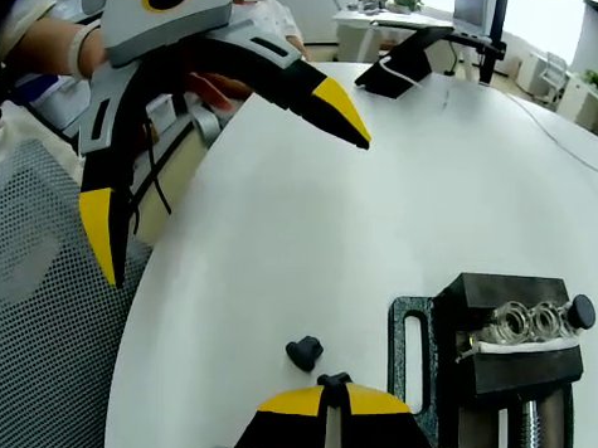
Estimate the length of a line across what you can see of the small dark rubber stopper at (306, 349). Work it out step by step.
Real span ≈ 1.8 cm
Endpoints: (293, 363), (317, 339)
Span in the image = √((317 − 293)² + (363 − 339)²) = 34 px
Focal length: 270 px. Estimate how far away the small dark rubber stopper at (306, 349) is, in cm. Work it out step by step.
Distance from the camera = focal length × real span ÷ span in the image = 270 × 1.8 ÷ 34 = 14.3 cm
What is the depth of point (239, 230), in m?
0.192
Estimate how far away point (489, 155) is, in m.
0.256
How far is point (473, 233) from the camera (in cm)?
19.1
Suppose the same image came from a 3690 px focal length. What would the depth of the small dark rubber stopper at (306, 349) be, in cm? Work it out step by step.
Distance from the camera = focal length × real span ÷ span in the image = 3690 × 1.8 ÷ 34 = 195.4 cm
